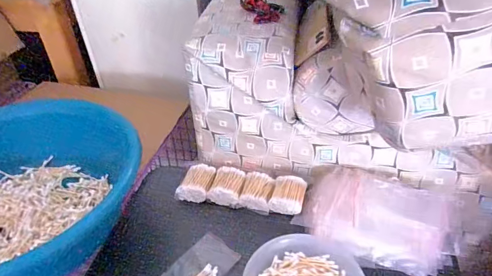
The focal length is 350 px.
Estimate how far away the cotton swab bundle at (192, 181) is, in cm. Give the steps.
Edge pixels: (202, 163), (188, 201)
True size ≈ 8.0 cm
Apparent size = √((202 − 188)² + (201 − 163)²) = 40 px
Distance = focal length × true size / apparent size = 350 × 8.0 / 40 = 70.0 cm
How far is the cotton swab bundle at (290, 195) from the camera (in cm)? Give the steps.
Edge pixels: (292, 175), (282, 214)
True size ≈ 7.5 cm
Apparent size = √((292 − 282)² + (214 − 175)²) = 40 px
Distance = focal length × true size / apparent size = 350 × 7.5 / 40 = 65.6 cm
